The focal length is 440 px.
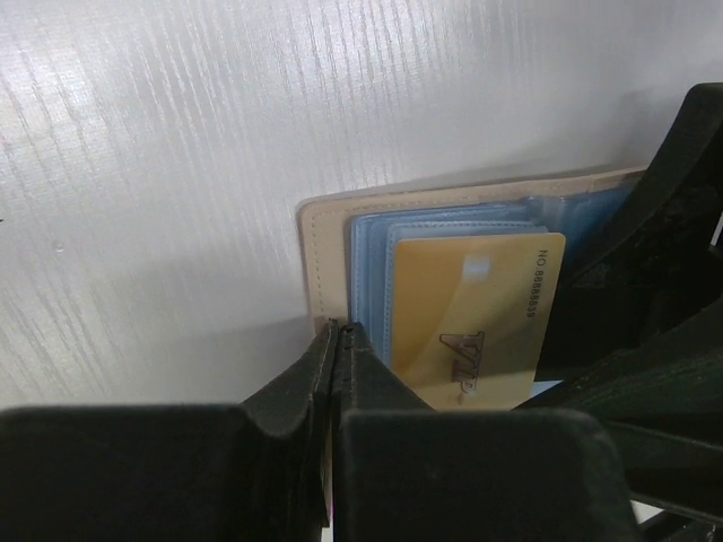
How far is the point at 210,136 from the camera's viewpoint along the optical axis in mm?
120

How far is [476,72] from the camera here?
5.55 inches

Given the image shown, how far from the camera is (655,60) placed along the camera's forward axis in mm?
164

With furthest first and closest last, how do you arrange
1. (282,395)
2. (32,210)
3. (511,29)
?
(511,29) → (32,210) → (282,395)

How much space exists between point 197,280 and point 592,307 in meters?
0.13

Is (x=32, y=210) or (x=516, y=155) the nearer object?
(x=32, y=210)

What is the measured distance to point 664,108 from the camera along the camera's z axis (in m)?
0.17

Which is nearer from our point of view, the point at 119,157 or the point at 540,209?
the point at 119,157

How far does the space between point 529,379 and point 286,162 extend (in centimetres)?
11.3

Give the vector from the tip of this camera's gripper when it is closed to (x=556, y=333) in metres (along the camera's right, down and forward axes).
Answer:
(0.073, 0.001, 0.004)

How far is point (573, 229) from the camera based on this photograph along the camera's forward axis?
160mm

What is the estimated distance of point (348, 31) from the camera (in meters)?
0.12

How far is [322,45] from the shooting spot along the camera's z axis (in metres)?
0.12

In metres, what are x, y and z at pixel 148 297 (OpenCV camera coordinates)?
(-0.063, 0.006, 0.128)

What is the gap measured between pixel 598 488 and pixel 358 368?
7.2cm

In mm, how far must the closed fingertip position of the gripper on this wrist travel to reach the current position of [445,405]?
49

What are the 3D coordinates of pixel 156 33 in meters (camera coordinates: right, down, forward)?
(-0.052, -0.060, 0.109)

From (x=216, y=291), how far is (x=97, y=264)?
3.3 cm

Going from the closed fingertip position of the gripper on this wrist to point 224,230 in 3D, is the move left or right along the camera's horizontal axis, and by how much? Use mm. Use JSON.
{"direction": "left", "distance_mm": 35}

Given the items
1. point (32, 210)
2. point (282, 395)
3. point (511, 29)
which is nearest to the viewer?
point (282, 395)

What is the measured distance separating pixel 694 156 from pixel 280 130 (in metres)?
0.12

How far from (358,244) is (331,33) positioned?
0.199 feet

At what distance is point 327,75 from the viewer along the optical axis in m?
0.13

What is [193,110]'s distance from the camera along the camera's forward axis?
4.61 inches

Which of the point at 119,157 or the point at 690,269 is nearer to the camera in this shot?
the point at 119,157

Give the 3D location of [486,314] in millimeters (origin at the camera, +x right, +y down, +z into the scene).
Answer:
(40, 13, 147)

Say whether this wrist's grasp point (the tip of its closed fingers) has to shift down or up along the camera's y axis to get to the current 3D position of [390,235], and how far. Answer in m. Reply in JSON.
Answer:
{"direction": "up", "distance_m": 0.032}
